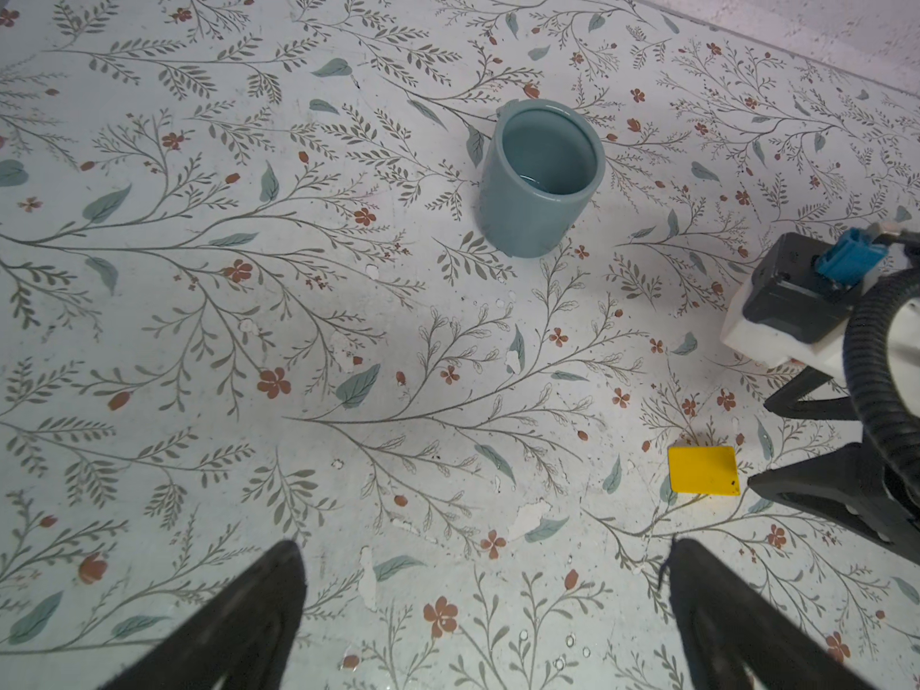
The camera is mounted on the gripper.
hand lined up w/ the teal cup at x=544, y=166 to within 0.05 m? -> no
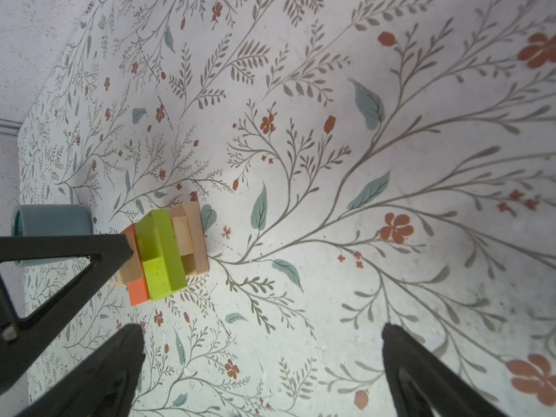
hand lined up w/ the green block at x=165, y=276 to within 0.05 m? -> no
